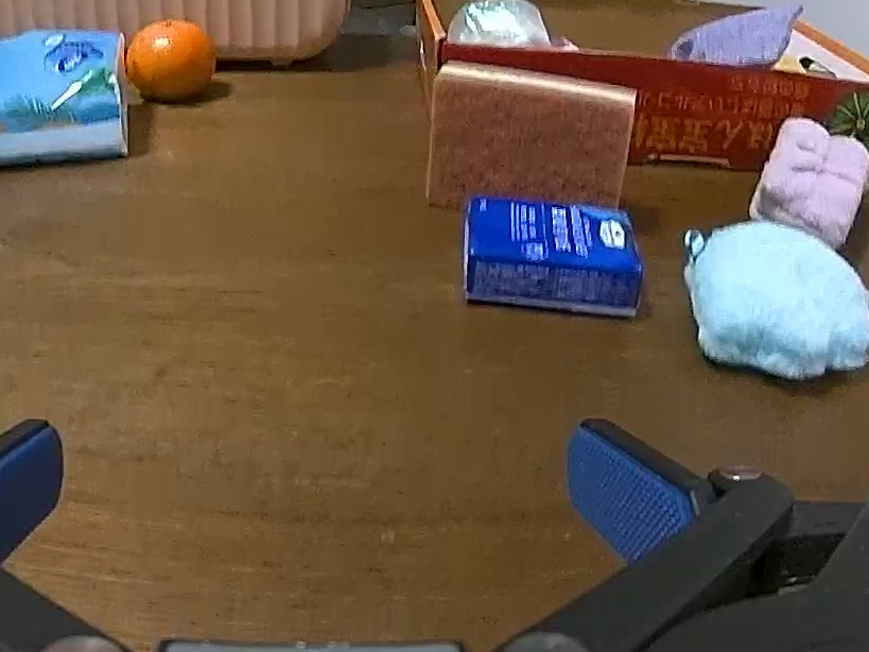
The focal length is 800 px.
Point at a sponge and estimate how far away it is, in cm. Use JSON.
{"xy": [507, 132], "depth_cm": 37.1}
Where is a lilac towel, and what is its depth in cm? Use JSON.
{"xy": [813, 185], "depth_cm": 34.5}
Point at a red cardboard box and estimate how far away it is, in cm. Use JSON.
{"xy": [701, 113], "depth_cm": 43.5}
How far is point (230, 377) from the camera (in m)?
0.285
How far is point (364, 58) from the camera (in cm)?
64.1
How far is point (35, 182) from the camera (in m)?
0.436
